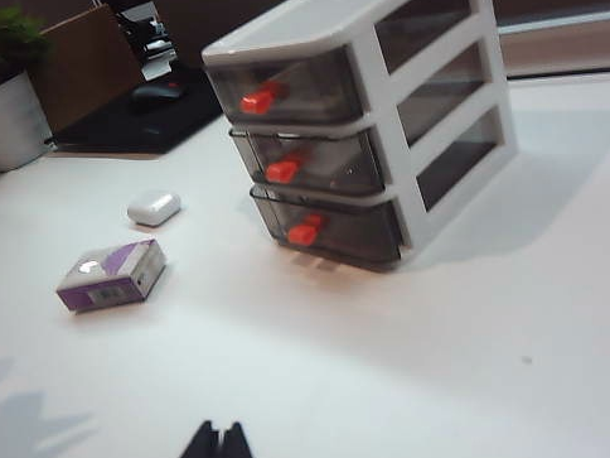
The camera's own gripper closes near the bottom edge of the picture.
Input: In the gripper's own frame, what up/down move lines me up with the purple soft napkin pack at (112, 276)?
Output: 7.7 inches down
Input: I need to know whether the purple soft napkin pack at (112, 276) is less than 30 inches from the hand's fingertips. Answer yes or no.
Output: Yes
